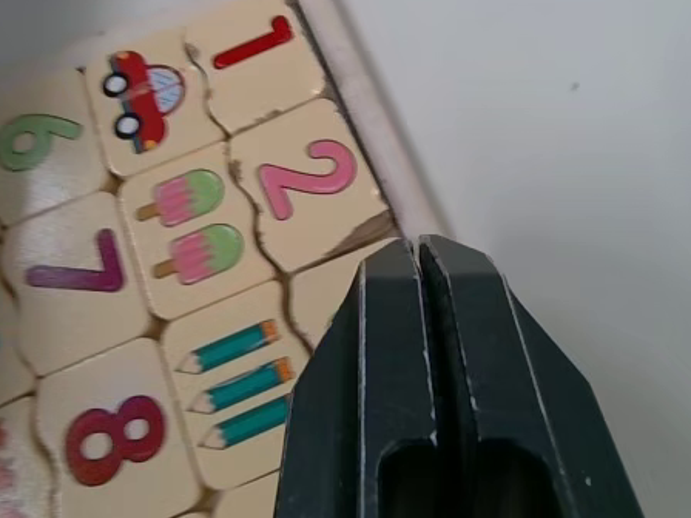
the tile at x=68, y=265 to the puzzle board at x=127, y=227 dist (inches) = 0.6
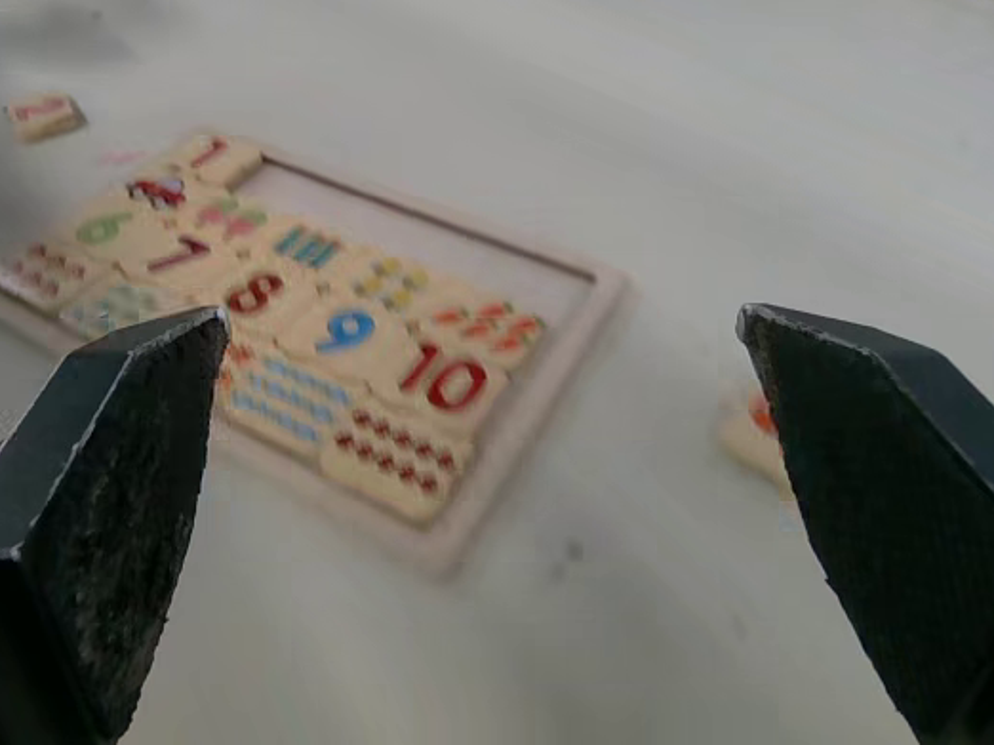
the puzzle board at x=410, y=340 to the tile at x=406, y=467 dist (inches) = 1.8
